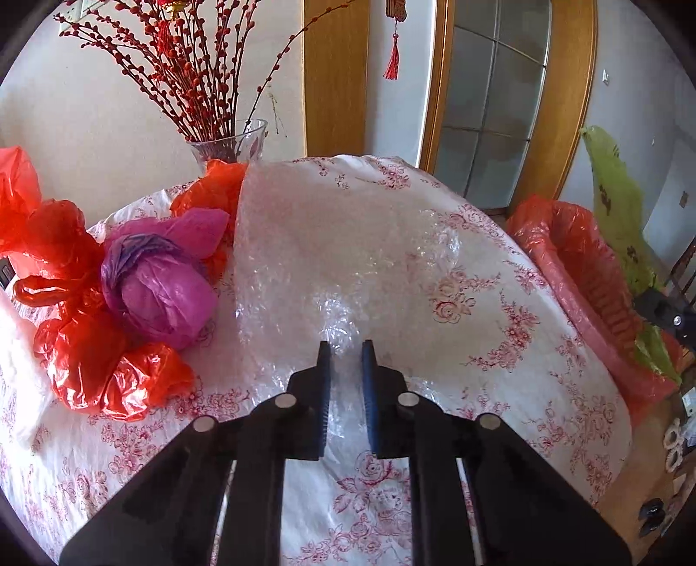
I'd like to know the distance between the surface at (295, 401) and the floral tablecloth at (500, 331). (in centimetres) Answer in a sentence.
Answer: As the crow flies, the surface at (295, 401) to the floral tablecloth at (500, 331) is 13.8 centimetres.
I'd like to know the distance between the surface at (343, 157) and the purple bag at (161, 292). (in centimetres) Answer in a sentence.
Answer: As the crow flies, the surface at (343, 157) to the purple bag at (161, 292) is 24.2 centimetres.
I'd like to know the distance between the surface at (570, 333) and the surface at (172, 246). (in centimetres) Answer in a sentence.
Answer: As the crow flies, the surface at (570, 333) to the surface at (172, 246) is 27.1 centimetres.
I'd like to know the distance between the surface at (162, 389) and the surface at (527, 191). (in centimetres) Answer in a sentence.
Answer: As the crow flies, the surface at (162, 389) to the surface at (527, 191) is 180.6 centimetres.
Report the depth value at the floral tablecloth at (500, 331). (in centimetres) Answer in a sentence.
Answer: The distance between the lens and the floral tablecloth at (500, 331) is 15.2 centimetres.
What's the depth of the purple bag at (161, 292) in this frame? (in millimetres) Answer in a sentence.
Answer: In this image, the depth of the purple bag at (161, 292) is roughly 114 millimetres.
